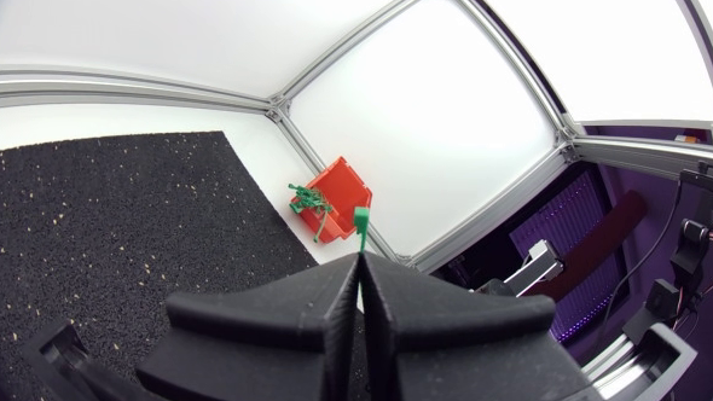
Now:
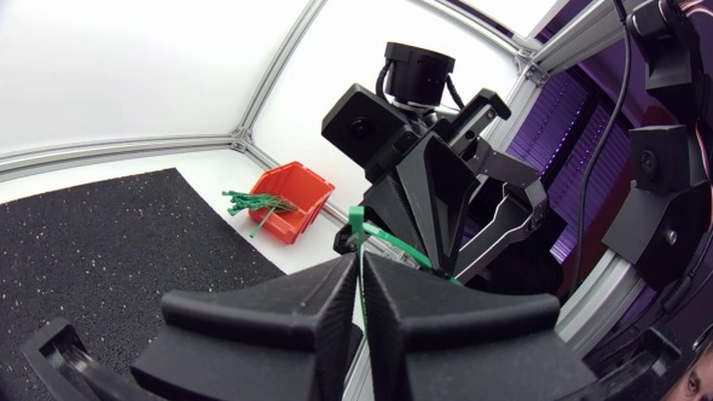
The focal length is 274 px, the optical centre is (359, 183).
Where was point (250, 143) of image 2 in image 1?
[286, 115]
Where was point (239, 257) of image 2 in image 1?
[296, 259]
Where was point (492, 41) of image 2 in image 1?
[544, 107]
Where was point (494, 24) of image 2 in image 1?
[554, 96]
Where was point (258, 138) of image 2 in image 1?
[296, 112]
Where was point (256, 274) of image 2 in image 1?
hidden
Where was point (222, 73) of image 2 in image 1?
[294, 37]
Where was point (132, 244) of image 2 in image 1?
[191, 239]
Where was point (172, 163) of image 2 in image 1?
[216, 124]
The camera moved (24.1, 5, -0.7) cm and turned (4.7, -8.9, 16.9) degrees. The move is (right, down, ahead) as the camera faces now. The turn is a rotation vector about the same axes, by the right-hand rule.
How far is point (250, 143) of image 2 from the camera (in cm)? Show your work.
In image 1: (286, 115)
Lens distortion: too large to triangulate
Depth: about 92.9 cm
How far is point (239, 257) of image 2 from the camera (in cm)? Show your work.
In image 1: (296, 259)
Lens distortion: too large to triangulate
Depth: about 48.4 cm
